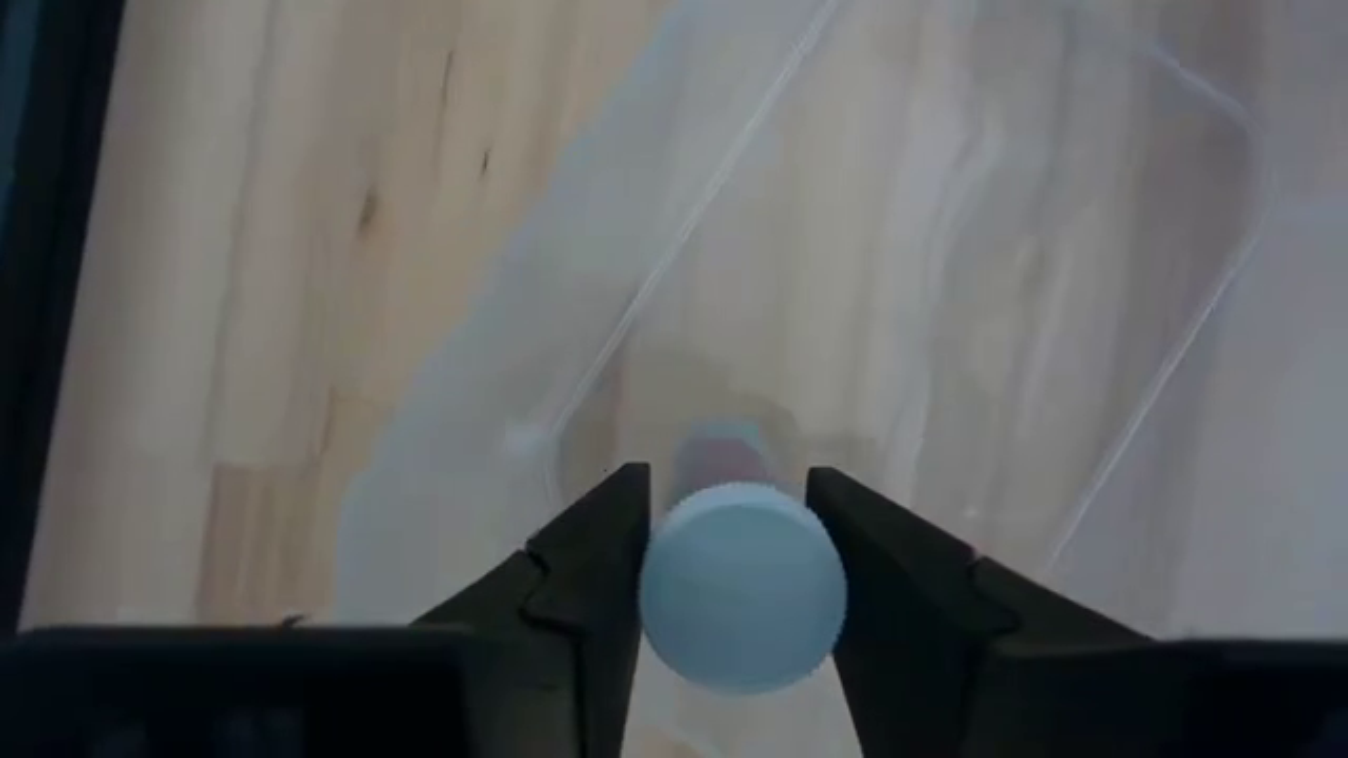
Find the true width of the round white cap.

2.4 centimeters

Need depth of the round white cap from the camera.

7.8 centimeters

